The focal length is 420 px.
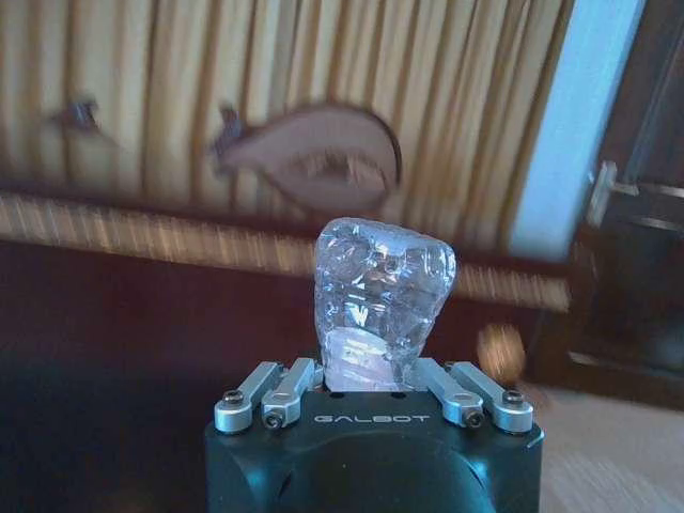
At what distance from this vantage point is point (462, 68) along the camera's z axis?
2.409 m

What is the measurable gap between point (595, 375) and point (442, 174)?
4.474ft

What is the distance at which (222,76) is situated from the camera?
7.270ft

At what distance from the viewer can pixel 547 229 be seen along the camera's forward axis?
1.949 meters

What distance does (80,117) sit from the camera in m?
1.704

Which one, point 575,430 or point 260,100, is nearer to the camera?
point 575,430

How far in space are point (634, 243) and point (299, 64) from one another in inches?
72.21

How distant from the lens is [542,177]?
6.718 feet

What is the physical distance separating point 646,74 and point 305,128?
1331mm

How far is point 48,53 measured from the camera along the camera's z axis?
6.825ft

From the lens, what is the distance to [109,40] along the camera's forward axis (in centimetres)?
211.0

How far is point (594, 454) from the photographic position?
1457 mm

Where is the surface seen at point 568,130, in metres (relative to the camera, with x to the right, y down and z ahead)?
(1.057, -0.589, 1.904)

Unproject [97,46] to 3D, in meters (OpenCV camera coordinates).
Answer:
(-1.223, -1.086, 2.111)

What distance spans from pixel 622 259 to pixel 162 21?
2.443 m

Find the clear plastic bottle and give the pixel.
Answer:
(382,294)

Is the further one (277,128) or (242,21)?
(242,21)
